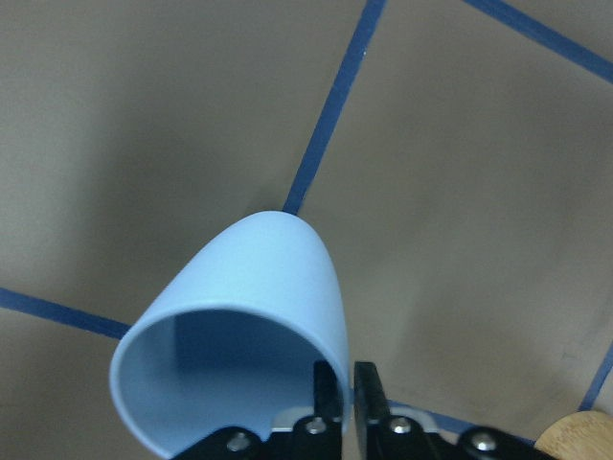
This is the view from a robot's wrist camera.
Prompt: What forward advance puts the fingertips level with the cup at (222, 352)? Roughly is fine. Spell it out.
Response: five centimetres

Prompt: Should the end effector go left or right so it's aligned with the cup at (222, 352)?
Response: left

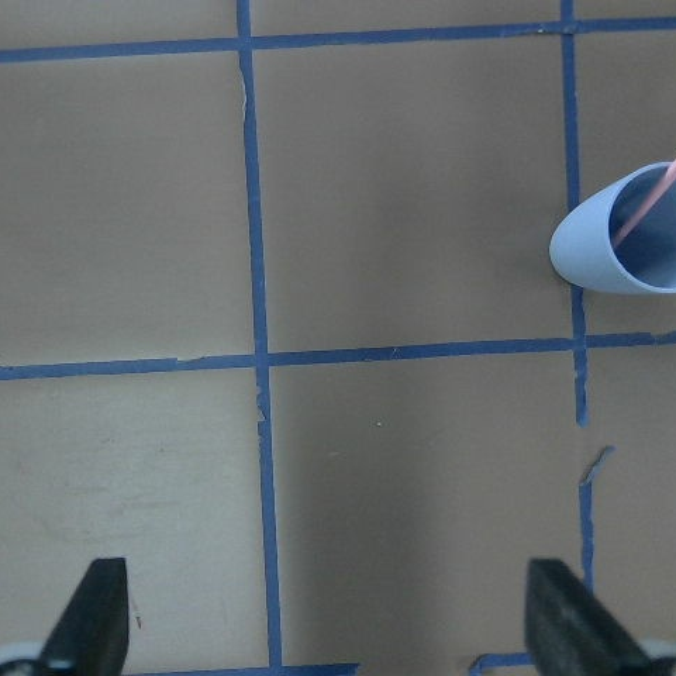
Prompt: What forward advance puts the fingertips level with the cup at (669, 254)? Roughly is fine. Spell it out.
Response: twenty-nine centimetres

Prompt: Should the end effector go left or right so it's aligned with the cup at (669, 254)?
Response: right

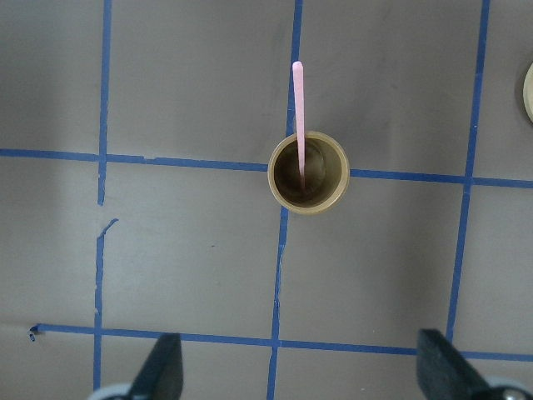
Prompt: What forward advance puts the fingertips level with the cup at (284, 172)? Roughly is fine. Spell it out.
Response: thirty-five centimetres

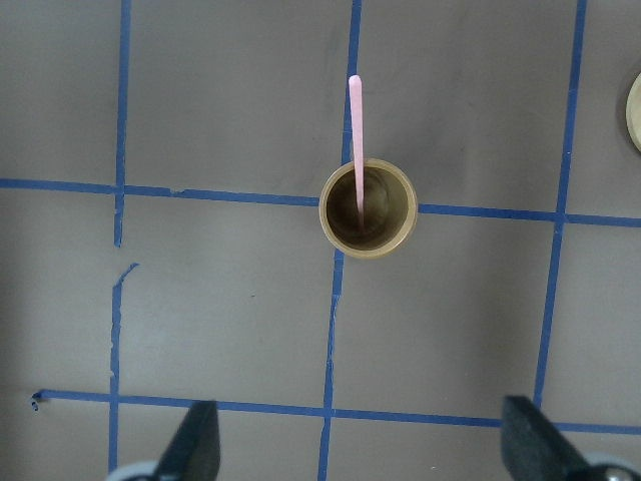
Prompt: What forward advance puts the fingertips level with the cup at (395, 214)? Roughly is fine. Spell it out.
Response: twenty-nine centimetres

